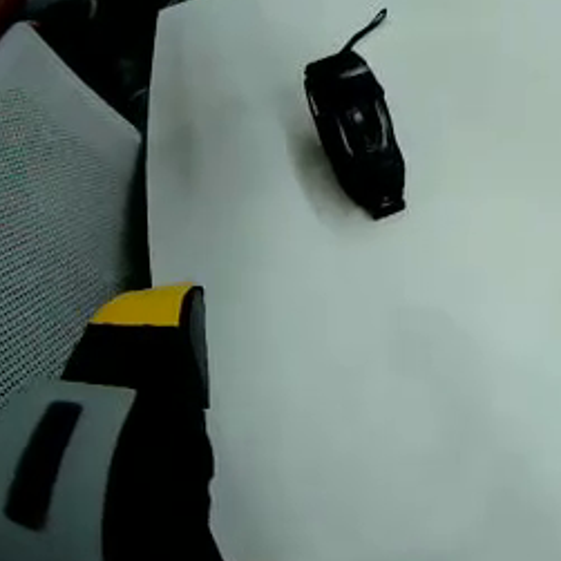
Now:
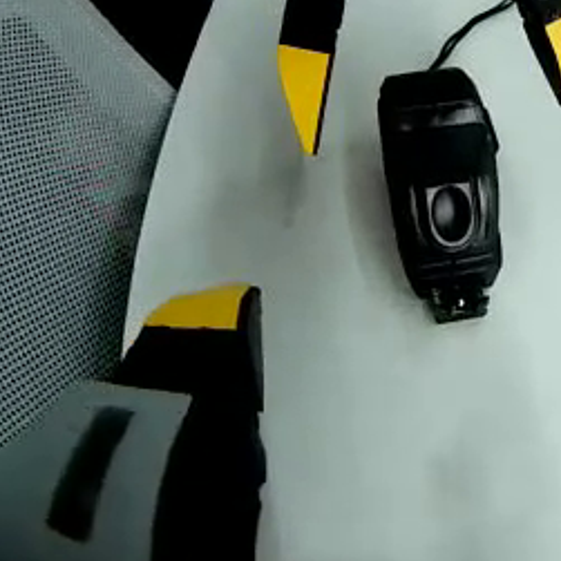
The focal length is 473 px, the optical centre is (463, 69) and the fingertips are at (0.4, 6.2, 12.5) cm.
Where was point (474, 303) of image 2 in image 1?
[396, 199]
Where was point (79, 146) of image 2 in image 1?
[83, 182]
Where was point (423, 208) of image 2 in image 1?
[347, 128]
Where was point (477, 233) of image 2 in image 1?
[383, 142]
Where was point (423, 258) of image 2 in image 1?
[352, 167]
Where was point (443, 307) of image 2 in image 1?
[374, 203]
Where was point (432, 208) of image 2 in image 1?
[351, 121]
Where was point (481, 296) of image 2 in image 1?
[398, 191]
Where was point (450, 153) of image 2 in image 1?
[354, 90]
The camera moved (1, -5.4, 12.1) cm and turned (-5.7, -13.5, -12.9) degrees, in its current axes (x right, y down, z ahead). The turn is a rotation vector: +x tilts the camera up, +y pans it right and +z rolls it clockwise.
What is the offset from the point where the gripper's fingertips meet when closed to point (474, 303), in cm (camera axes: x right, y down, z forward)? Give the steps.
In image 1: (396, 199)
Lens distortion: too large to triangulate
Depth by eye ~ 19.1 cm
Right of the camera ~ 0.5 cm
Down from the camera ~ 10.3 cm
Offset = (right, down, depth) - fingertips = (0.5, 10.3, 19.1) - (0.4, 6.2, 12.5) = (0.1, 4.1, 6.6) cm
Would the fingertips close on that exact spot? no
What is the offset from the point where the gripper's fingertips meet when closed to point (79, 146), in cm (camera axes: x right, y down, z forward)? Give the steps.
In image 1: (83, 182)
Lens distortion: too large to triangulate
Depth by eye ~ 22.3 cm
Right of the camera ~ -24.2 cm
Down from the camera ~ 4.8 cm
Offset = (right, down, depth) - fingertips = (-24.2, 4.8, 22.3) - (0.4, 6.2, 12.5) = (-24.6, -1.4, 9.8) cm
Would the fingertips close on that exact spot? no
